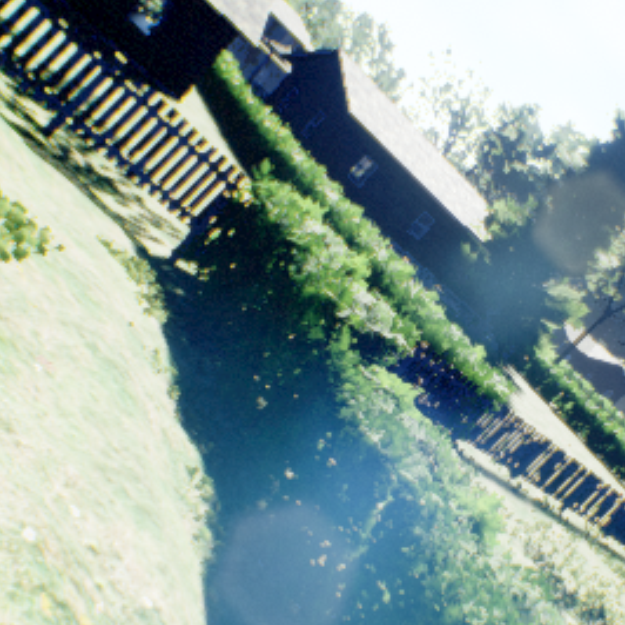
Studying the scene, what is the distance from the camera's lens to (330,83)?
42.9 metres

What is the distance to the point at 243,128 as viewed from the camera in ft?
115

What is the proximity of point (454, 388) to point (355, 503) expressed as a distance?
10191 millimetres

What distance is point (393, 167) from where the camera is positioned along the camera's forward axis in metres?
41.3

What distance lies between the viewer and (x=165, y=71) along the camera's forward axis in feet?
99.2

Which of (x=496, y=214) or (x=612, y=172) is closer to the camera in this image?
(x=612, y=172)

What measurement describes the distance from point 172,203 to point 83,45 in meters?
2.44

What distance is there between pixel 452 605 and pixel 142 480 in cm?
215

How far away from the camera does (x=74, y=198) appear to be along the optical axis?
10.2 metres

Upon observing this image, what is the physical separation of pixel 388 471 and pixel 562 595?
8.55 m

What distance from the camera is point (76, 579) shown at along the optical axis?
11.2ft

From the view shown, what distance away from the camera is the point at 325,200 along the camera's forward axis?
26.0 m

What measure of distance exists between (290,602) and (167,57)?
2667cm

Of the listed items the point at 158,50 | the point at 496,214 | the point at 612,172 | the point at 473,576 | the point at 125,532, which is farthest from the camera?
the point at 496,214

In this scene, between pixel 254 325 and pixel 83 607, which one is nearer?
pixel 83 607

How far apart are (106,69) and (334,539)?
783cm

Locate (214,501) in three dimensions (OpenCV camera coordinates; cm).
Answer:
(-78, 163, 658)

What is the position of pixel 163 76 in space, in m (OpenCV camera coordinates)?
(-5.16, -8.59, 30.29)

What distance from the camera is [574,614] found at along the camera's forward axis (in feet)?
39.4

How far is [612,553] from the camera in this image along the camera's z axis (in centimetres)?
1962

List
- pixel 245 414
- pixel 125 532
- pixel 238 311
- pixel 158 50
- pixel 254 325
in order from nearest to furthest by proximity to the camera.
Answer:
1. pixel 125 532
2. pixel 245 414
3. pixel 254 325
4. pixel 238 311
5. pixel 158 50

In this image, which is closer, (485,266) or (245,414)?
(245,414)

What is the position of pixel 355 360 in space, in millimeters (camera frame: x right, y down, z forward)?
(485, 511, 7723)
